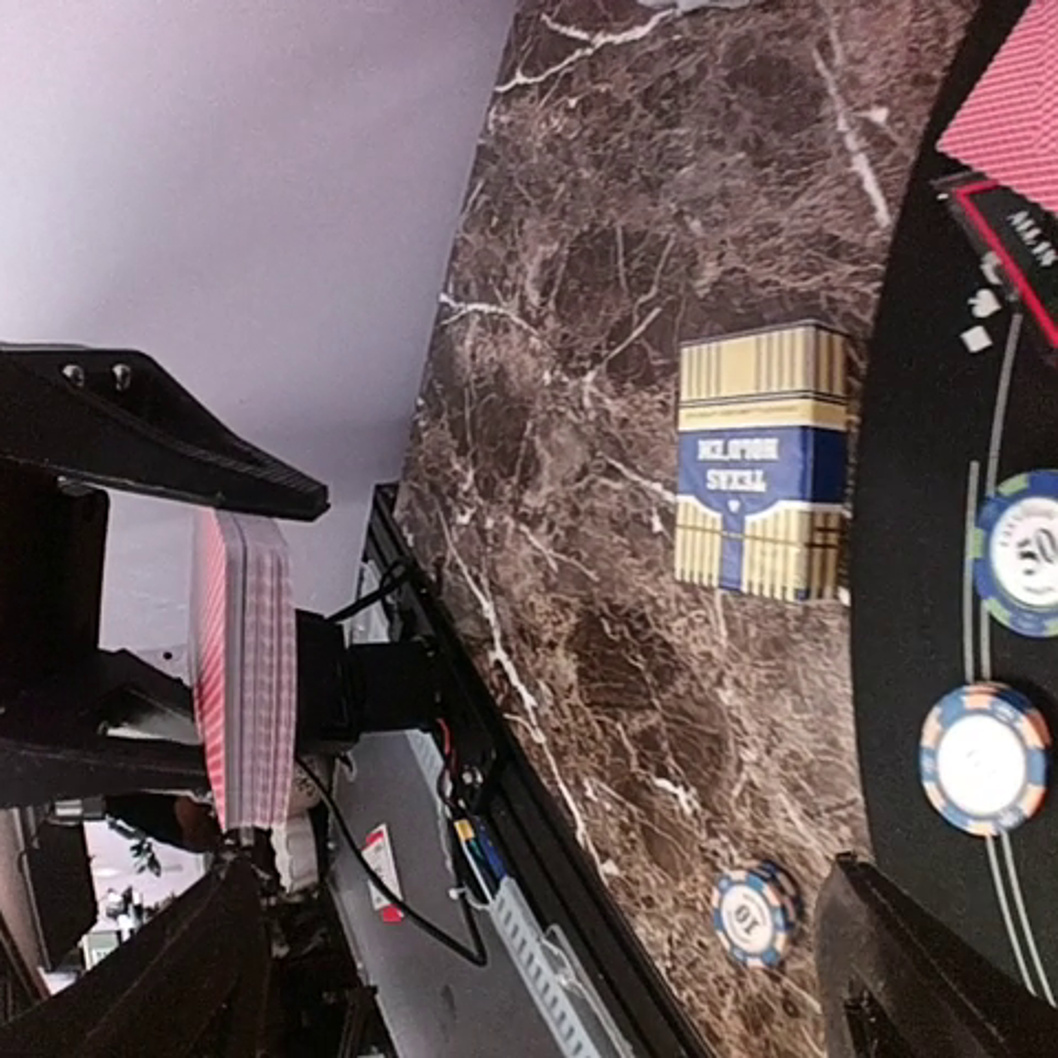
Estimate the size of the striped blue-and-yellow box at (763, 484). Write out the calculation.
Actual span ~ 8.9 cm
Edges: (761, 595), (768, 329)
Span in the image = sqrt((768 - 761)**2 + (595 - 329)**2) = 266 px
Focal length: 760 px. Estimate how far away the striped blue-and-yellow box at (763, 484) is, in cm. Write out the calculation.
Depth = focal length * actual span / span in the image = 760 * 8.9 / 266 = 25.4 cm
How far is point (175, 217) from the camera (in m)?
0.475
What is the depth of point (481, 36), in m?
0.495
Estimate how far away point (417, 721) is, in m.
0.502
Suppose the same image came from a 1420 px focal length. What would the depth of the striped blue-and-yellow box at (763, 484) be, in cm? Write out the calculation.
Depth = focal length * actual span / span in the image = 1420 * 8.9 / 266 = 47.5 cm
